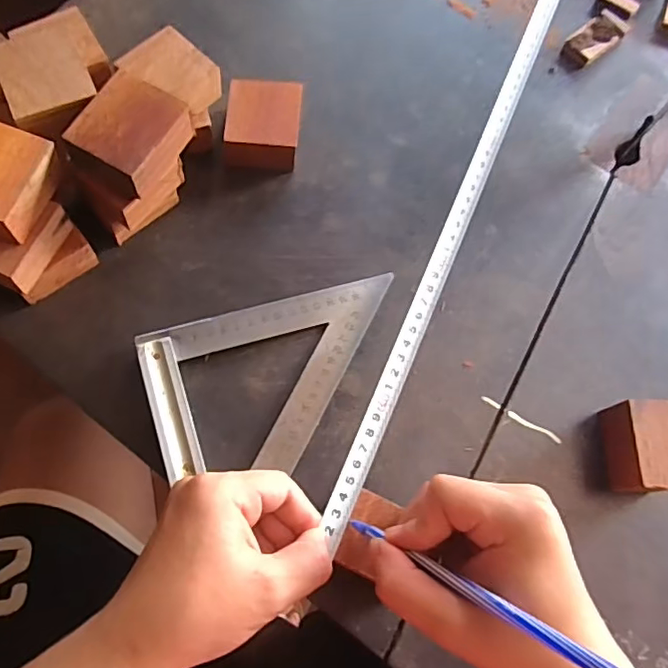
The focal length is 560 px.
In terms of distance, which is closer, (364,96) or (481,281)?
(481,281)

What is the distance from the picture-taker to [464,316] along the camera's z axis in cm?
43.0

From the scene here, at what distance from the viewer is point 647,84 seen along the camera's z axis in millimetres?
534

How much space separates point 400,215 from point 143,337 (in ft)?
0.70

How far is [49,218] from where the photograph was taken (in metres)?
0.35

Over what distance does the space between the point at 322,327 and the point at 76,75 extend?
232mm

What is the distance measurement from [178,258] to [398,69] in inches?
9.99

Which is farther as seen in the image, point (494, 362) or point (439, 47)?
point (439, 47)

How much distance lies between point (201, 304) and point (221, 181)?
0.11m

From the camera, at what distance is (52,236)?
1.173 ft

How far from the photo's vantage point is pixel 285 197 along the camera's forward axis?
17.46 inches

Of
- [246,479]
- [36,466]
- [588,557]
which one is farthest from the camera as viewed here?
[36,466]

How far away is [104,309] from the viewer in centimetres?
38.4

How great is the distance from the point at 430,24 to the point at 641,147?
20.6 centimetres

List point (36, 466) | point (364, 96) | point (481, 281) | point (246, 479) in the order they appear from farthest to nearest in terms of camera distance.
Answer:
point (36, 466) → point (364, 96) → point (481, 281) → point (246, 479)

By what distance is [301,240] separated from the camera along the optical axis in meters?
0.43

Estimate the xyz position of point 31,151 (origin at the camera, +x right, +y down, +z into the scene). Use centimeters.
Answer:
(-18.6, -11.2, 33.1)

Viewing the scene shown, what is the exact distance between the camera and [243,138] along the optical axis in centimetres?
42.4

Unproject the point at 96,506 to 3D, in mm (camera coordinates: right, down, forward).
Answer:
(-243, 176, 538)

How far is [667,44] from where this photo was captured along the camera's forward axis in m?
0.55

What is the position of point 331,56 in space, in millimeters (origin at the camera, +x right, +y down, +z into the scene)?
(-6, -232, 492)

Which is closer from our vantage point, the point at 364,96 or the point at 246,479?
the point at 246,479

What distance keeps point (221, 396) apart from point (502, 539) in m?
0.20
